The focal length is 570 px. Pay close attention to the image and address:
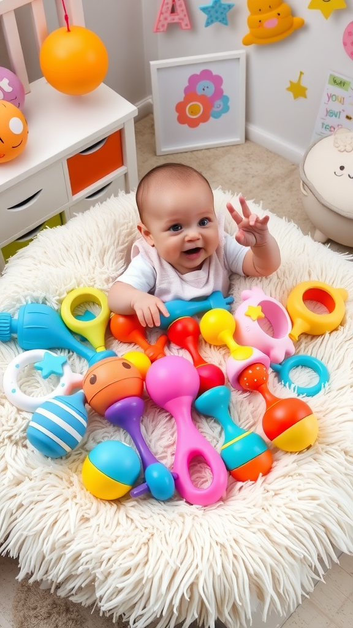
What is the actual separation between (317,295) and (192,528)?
1.81 ft

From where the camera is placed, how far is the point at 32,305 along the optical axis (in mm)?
1118

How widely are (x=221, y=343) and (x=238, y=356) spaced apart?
0.09 meters

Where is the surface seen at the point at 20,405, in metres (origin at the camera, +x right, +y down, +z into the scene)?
(-0.27, 0.16, 1.01)

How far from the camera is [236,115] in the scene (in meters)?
1.85

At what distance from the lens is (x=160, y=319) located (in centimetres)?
113

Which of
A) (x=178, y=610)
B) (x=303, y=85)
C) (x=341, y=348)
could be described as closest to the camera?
(x=178, y=610)

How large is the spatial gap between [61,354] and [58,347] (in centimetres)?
2

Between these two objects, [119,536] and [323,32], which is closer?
[119,536]

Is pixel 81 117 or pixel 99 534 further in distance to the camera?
pixel 81 117

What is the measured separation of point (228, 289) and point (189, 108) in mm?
822

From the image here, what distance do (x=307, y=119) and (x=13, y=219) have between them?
0.94 m

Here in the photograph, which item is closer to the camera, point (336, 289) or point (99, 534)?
point (99, 534)

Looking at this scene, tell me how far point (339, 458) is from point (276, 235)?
533 mm

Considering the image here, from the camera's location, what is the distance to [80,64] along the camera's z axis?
1304 mm

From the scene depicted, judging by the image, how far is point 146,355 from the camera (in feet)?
3.63

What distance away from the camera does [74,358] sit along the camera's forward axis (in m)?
1.14

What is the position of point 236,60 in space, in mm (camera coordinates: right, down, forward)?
(180, -764, 1733)

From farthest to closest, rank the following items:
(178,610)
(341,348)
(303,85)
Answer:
(303,85) > (341,348) > (178,610)

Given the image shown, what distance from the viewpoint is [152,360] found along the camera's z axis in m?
1.11

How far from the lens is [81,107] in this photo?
4.72 feet

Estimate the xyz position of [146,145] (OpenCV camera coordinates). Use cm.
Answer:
(-10, -56, 192)

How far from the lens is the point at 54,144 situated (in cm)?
134
